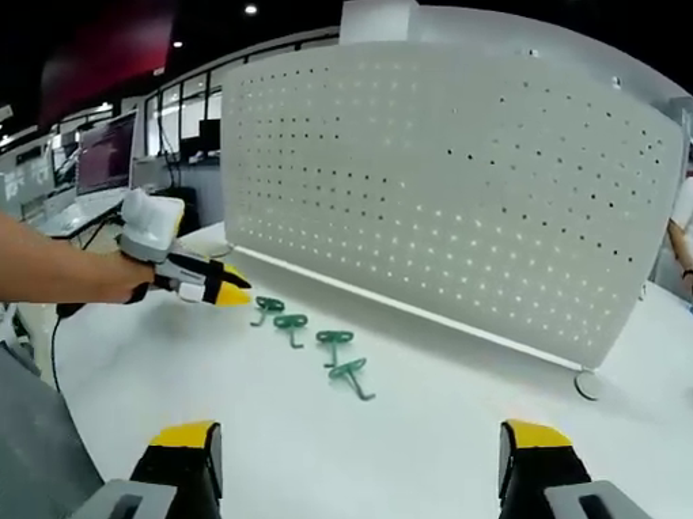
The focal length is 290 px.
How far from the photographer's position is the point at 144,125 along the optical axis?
444.9 cm

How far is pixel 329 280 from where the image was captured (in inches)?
18.36

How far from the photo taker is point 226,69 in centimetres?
383.4

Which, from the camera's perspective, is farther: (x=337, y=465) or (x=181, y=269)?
(x=181, y=269)

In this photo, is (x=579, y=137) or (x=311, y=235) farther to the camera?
(x=311, y=235)

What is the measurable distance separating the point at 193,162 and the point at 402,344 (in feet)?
9.006

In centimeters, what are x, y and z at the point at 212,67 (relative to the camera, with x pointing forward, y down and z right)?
(387.8, -351.1, -239.6)

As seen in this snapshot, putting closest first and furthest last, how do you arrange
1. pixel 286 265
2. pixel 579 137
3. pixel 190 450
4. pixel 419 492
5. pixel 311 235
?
pixel 190 450, pixel 419 492, pixel 579 137, pixel 311 235, pixel 286 265

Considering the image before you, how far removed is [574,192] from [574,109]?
97 millimetres

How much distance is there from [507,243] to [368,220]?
7.28 inches

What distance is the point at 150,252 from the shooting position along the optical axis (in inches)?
10.42

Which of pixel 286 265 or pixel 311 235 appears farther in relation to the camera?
pixel 286 265

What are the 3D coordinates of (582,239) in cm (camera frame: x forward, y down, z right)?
(25.0, -3.2, 27.0)

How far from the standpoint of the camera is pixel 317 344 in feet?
1.091

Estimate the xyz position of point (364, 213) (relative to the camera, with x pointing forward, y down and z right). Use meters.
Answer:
(0.395, -0.063, 0.025)

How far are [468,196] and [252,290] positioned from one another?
33.8cm

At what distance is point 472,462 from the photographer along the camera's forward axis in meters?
0.190

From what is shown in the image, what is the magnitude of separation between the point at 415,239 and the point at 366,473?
0.916ft

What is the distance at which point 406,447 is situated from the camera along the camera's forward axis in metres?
0.210

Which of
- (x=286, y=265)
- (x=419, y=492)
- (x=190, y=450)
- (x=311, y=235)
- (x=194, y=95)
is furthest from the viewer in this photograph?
(x=194, y=95)

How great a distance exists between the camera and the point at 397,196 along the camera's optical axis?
35.9 centimetres

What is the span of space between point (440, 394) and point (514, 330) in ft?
0.491

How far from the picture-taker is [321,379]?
0.283 meters
